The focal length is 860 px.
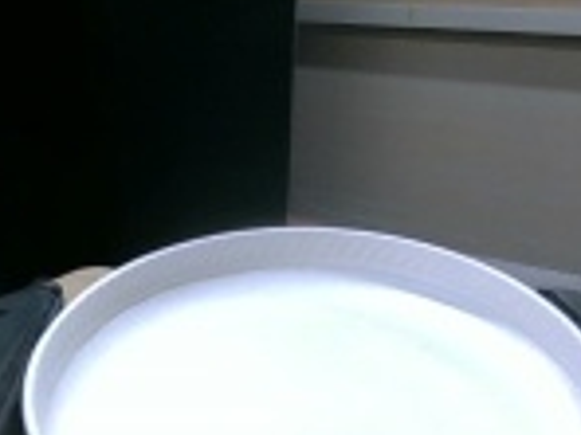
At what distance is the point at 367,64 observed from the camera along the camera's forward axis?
66.53 inches

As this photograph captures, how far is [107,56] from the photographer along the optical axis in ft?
4.563

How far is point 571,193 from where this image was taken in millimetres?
1550

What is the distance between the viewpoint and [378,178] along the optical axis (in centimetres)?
174.6

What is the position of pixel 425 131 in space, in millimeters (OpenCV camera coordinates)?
(251, -160, 1661)

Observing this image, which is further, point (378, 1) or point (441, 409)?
point (378, 1)

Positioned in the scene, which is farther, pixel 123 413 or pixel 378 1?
pixel 378 1

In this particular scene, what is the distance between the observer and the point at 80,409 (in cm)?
8.2

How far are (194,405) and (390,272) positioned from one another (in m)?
0.035

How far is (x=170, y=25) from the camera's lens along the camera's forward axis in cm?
138.8

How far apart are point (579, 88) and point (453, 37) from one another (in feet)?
0.775

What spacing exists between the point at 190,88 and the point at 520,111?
58.2 centimetres

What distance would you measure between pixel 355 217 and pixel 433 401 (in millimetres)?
1721

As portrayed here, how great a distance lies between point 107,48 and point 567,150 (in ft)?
2.624

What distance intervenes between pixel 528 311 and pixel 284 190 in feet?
4.677

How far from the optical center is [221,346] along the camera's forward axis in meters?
0.094

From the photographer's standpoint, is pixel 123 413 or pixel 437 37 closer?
pixel 123 413

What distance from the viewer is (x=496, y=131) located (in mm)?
1590

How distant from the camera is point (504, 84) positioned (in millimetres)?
1556

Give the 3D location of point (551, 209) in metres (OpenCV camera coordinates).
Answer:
(0.464, -0.011, 1.578)

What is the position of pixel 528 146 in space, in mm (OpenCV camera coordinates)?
(416, -122, 1567)
